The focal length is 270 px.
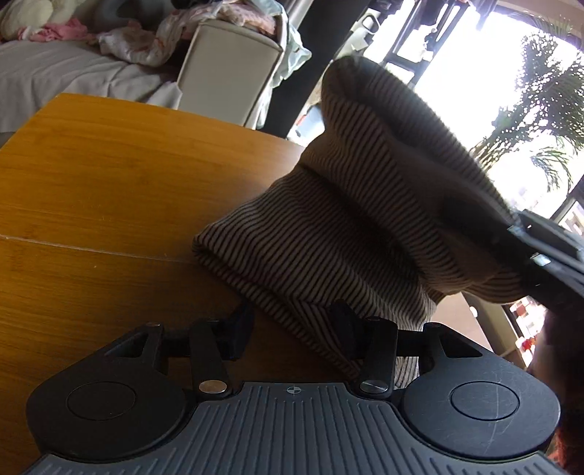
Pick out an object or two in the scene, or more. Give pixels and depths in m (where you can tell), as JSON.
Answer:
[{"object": "brown-and-cream striped garment", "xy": [365, 219]}, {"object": "wooden table", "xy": [109, 182], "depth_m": 0.186}, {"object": "potted palm", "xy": [540, 121]}]

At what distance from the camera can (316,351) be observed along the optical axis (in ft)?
0.561

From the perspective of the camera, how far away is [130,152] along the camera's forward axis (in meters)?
0.223

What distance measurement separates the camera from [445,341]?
3.32 inches

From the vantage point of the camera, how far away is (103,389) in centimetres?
5.0

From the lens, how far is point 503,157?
4.465 ft

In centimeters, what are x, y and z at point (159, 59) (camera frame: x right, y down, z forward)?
(-37.5, -51.4, 57.7)

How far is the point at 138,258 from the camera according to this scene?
15.8 centimetres

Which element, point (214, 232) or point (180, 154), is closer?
point (214, 232)

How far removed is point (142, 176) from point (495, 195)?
9.97 inches

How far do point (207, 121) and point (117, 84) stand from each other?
0.456 meters

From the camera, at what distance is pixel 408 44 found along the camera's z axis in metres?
2.376

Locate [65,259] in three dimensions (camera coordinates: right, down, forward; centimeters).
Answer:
(-14.2, 1.1, 12.6)

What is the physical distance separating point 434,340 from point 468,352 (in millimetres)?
14

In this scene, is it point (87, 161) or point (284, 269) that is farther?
point (87, 161)

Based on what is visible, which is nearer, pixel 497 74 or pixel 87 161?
pixel 87 161

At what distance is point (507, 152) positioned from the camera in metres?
1.323

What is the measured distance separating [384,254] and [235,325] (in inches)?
3.92
